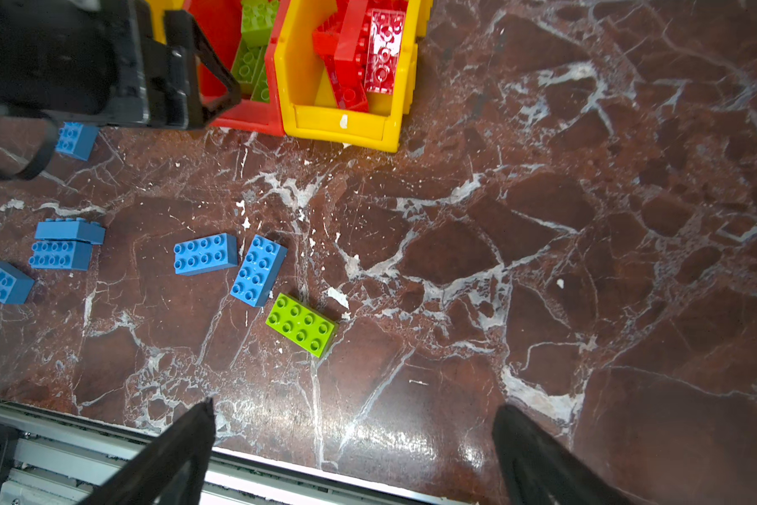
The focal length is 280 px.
Operator: Which side of the image centre is crowded by the stud-facing blue brick at 56,255, left or right?
A. right
B. left
Robot: B
Operator: Cutting the photo along a vertical line between the stud-facing blue brick at 56,255 and the small green brick at 303,325, which half, right or left, would the small green brick at 303,325 end up in?
A. left
B. right
Robot: B
Operator: Would someone who claims the red plastic bin at 260,121 lies left of the image centre be mistaken?
A. yes
B. no
Robot: B
